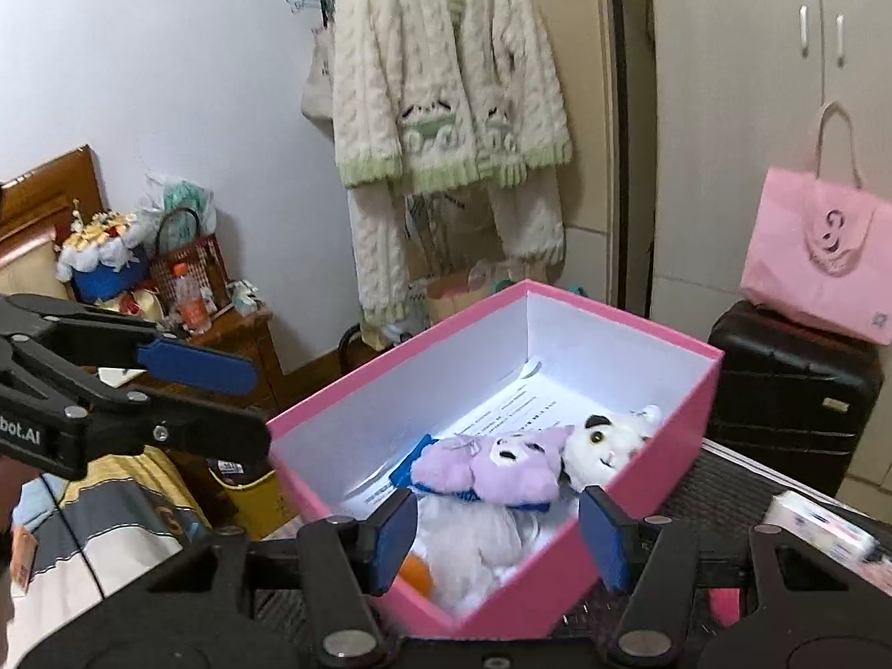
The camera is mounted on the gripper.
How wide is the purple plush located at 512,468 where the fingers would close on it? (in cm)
4.8
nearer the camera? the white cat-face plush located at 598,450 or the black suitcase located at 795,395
white cat-face plush
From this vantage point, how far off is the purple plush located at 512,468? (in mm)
330
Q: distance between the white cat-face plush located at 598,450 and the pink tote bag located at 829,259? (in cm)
71.2
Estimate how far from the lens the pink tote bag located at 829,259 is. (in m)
0.733
